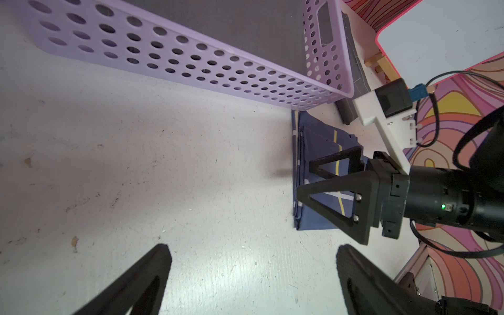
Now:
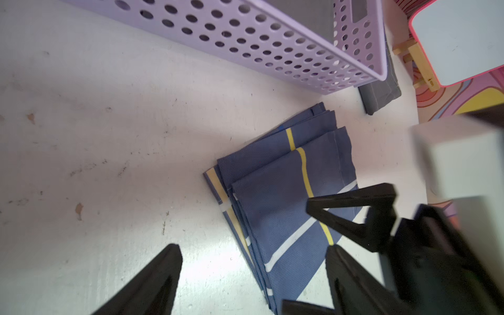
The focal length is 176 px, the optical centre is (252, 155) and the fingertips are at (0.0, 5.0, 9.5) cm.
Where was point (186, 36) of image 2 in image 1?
[170, 74]
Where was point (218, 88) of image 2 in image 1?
[201, 115]
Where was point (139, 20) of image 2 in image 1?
[126, 65]
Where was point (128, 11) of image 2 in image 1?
[116, 59]
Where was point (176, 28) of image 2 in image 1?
[160, 69]
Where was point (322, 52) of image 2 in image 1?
[292, 80]
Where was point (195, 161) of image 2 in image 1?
[184, 185]
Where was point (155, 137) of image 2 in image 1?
[144, 167]
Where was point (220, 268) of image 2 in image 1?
[212, 284]
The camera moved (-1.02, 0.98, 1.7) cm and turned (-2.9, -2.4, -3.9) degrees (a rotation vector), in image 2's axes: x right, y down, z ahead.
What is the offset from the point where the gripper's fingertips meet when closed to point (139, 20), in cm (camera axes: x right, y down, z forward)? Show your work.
In image 1: (126, 65)
Lens distortion: small, but non-square pixels can throw off triangulation
Depth: about 14.0 cm
Right of the camera: about -9.0 cm
Down from the camera: about -10.0 cm
From the fingertips = (right, down, depth) - fingertips = (-9.0, -10.0, 14.0) - (0.0, 5.0, 9.5) = (-9.0, -15.0, 4.5) cm
Would closing now pinch that exact spot? no
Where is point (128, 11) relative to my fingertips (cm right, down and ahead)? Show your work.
In image 1: (116, 59)
Lens distortion: small
With the camera's turn undone = (116, 59) rotated by (2.9, 2.4, 3.9) degrees = (131, 41)
Shift in y = 41 - 11 = 30 px
Pixels from centre = 41 - 155 = -114 px
Depth = (focal length * move down - pixels from centre * move ahead) / shift = (176 * 0.98 - (-114) * 1.7) / 30 = (172.48 - (-193.8)) / 30 = 366.28 / 30 = 12.2 cm
Right of the camera: about -8.6 cm
Down from the camera: about -9.4 cm
From the fingertips = (right, down, depth) - fingertips = (-8.6, -9.4, 12.2) - (0.0, 5.0, 9.5) = (-8.6, -14.4, 2.7) cm
Would closing now pinch that exact spot? no
